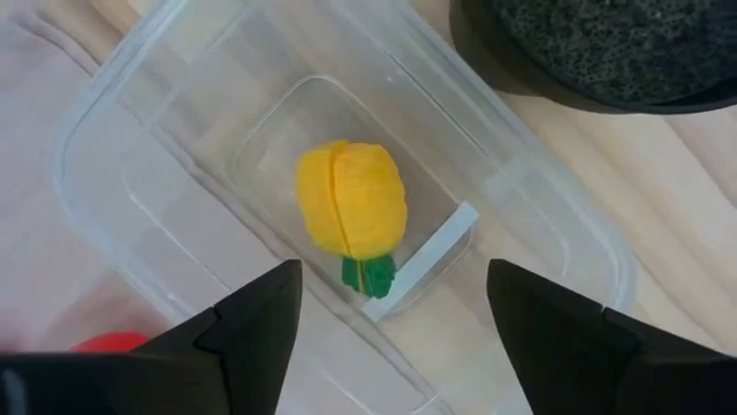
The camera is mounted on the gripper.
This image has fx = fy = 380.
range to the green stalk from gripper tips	0.072m
